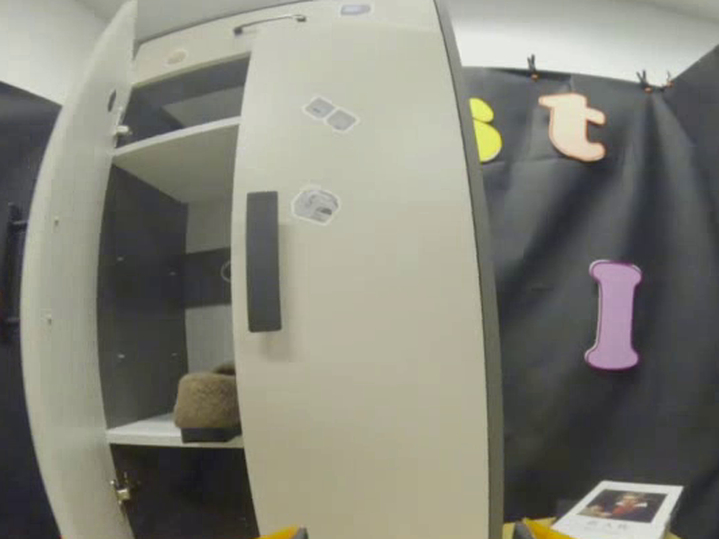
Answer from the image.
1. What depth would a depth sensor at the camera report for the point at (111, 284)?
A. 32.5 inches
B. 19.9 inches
B
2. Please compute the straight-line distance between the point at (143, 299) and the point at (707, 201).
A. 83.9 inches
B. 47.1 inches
B
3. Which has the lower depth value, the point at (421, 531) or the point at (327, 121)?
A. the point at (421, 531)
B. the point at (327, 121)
A
